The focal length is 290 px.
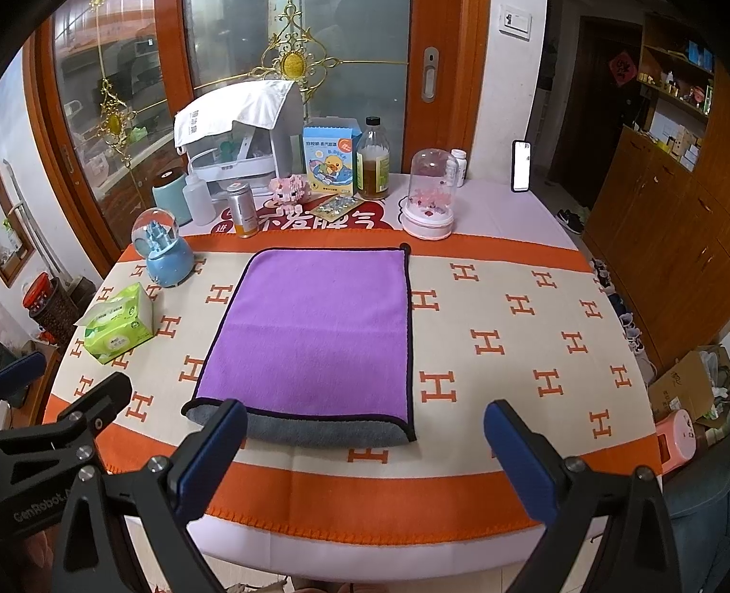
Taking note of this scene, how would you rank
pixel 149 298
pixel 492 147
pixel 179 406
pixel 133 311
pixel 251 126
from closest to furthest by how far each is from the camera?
pixel 179 406 → pixel 133 311 → pixel 149 298 → pixel 251 126 → pixel 492 147

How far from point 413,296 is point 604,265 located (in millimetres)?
2000

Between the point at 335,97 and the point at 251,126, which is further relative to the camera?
the point at 335,97

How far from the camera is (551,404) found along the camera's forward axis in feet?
1.088

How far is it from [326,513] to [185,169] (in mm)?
787

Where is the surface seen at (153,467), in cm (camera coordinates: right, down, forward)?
(-6.5, 5.1, 6.0)

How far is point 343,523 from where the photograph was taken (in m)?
0.245

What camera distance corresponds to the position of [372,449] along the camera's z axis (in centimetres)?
30.6

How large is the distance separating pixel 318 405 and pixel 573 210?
115.61 inches

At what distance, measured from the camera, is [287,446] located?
0.306 m

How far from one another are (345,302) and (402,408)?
18.6 centimetres

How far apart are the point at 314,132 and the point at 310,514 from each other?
0.700 metres

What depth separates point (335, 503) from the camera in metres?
0.261

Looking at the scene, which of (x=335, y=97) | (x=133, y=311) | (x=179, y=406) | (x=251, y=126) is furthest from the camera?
(x=335, y=97)

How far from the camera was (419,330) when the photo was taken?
0.419 metres

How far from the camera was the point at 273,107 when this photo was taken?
1.711ft

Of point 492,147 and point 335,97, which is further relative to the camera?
point 492,147

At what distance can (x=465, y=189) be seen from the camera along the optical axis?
28.77 inches

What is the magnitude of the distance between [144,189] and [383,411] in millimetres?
1406

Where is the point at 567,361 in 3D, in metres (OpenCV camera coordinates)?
(0.323, 0.098, 0.377)

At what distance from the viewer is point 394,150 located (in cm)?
78.1

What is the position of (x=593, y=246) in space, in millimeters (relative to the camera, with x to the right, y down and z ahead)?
(1771, -428, 1742)

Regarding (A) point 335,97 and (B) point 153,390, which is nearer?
(B) point 153,390
